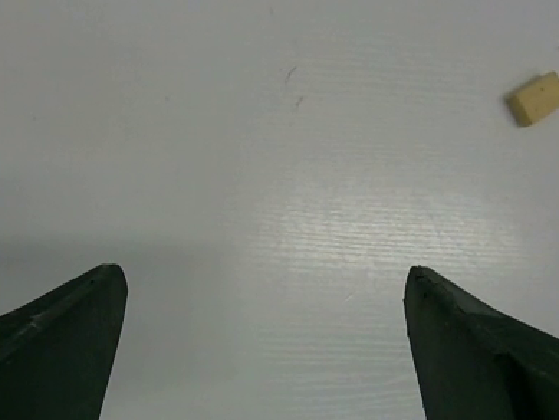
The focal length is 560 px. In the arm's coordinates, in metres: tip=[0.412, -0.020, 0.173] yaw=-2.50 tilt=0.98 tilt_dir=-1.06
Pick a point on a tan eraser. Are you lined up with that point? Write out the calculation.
Tan eraser: pixel (543, 95)
Going straight down, the gripper lands at: (218, 267)
Error right in the image ≈ 0.200 m
Error up in the image ≈ 0.104 m
Image right, in the arm's axes = (cos(yaw), sin(yaw)) = (cos(-2.50), sin(-2.50)) = (-0.801, -0.598)
Image up, in the arm's axes = (-sin(yaw), cos(yaw)) = (0.598, -0.801)
Move = error right × image right + error up × image up = 0.200 × (-0.801, -0.598) + 0.104 × (0.598, -0.801) = (-0.098, -0.203) m
New position = tip + move = (0.412, -0.020) + (-0.098, -0.203) = (0.314, -0.223) m
Distance to move = √((-0.098)² + (-0.203)²) = 0.225 m
Lined up (within 0.02 m)? 0.225 ≥ 0.02, so no
